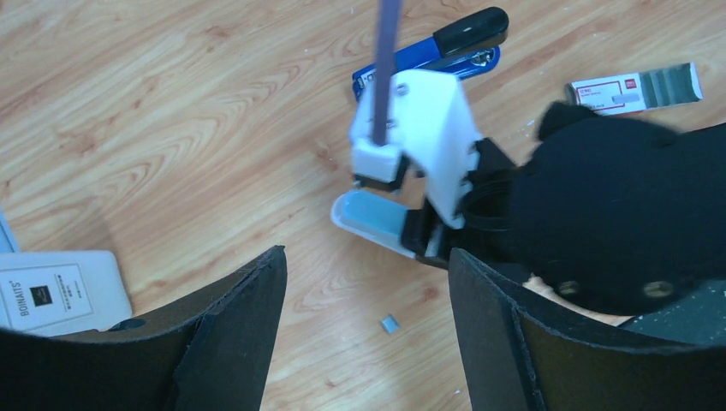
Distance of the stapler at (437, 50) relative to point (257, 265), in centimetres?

Approximately 28.0 cm

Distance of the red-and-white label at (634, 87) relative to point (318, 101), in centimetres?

Approximately 31.5 cm

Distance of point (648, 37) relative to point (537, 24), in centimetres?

Approximately 11.3 cm

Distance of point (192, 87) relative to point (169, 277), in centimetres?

Approximately 19.9 cm

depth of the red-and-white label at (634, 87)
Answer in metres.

Approximately 0.360 m

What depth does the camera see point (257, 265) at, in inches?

Approximately 4.6 in

